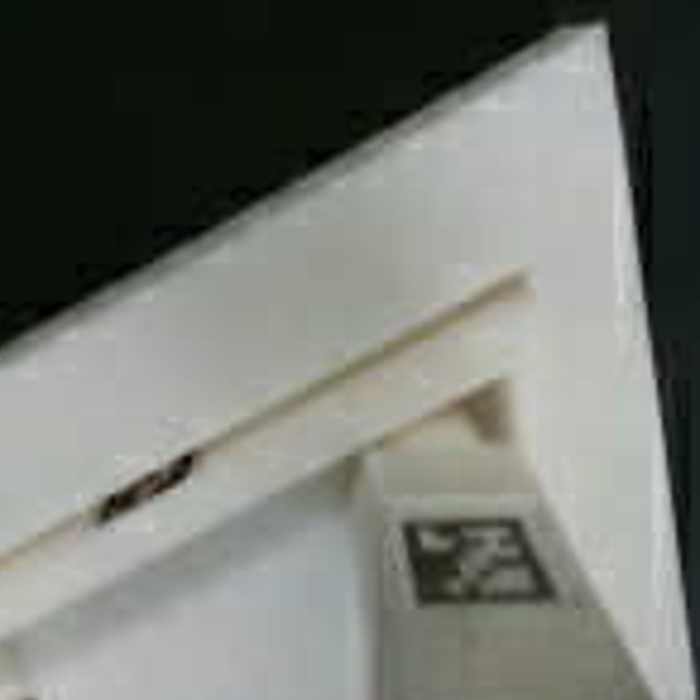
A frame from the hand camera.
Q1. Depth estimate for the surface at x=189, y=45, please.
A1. I'd say 16.4 cm.

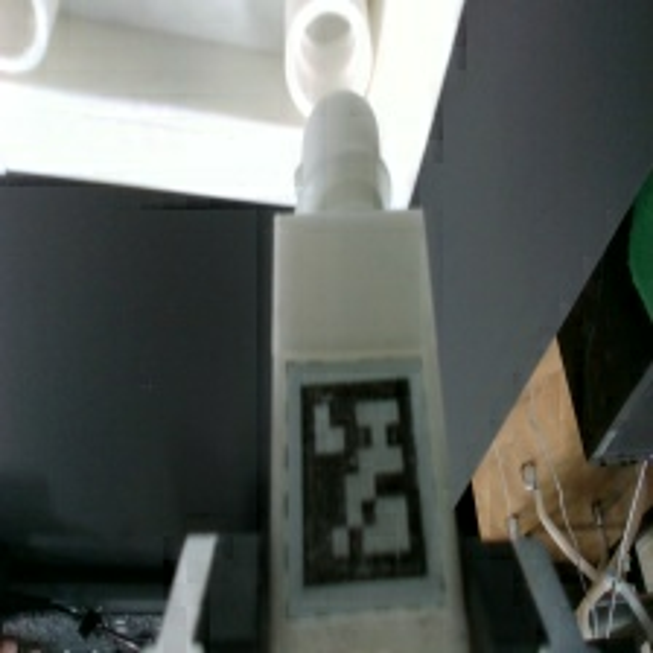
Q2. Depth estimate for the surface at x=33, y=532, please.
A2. I'd say 41.3 cm.

